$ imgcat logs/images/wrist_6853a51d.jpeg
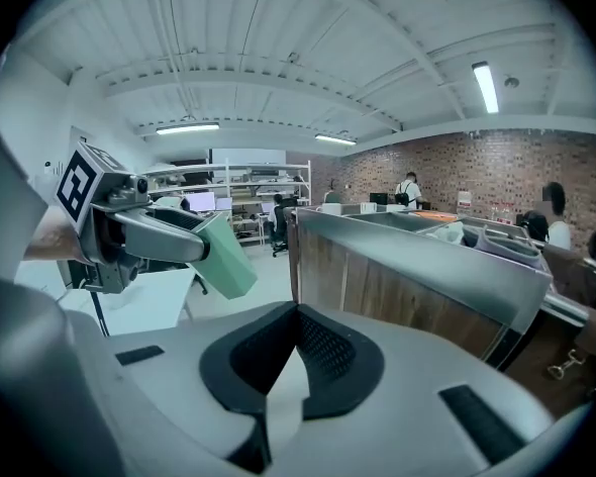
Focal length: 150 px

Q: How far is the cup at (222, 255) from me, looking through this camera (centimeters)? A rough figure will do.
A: 14 cm
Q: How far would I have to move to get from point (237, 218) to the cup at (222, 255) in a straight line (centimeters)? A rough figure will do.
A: 331 cm
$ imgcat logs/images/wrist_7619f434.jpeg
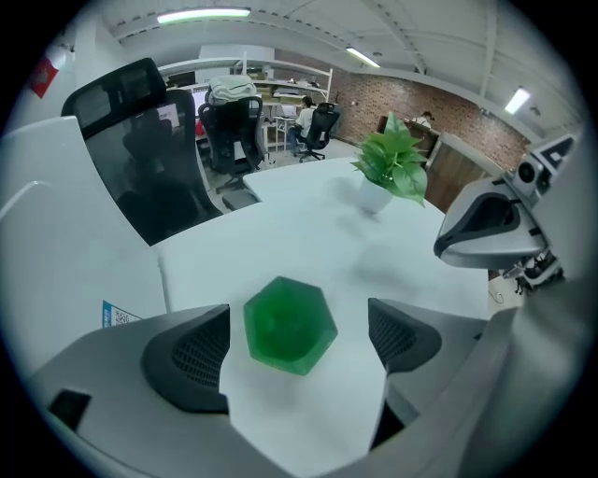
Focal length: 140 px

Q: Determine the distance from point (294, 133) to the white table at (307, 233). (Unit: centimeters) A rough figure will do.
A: 261 cm
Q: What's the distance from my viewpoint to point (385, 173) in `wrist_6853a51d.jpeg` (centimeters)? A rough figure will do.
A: 343 cm
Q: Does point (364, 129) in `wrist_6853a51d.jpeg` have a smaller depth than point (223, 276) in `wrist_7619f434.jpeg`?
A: nope
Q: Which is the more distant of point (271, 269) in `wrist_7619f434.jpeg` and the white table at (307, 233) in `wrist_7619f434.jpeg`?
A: the white table at (307, 233) in `wrist_7619f434.jpeg`
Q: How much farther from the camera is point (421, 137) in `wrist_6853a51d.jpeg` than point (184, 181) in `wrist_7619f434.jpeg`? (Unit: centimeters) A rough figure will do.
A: 199 cm
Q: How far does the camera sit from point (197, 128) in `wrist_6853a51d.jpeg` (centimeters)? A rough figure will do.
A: 203 cm
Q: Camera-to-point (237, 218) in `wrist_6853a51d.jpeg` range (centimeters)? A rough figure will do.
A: 318 cm
